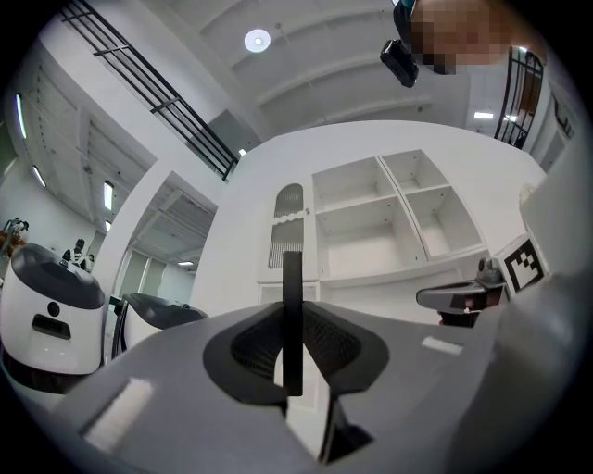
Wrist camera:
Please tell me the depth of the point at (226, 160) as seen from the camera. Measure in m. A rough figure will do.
2.37
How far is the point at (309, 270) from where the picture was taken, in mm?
530
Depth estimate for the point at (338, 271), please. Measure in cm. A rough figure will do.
73
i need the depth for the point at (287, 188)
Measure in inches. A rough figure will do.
33
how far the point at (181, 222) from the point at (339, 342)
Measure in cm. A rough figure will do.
328
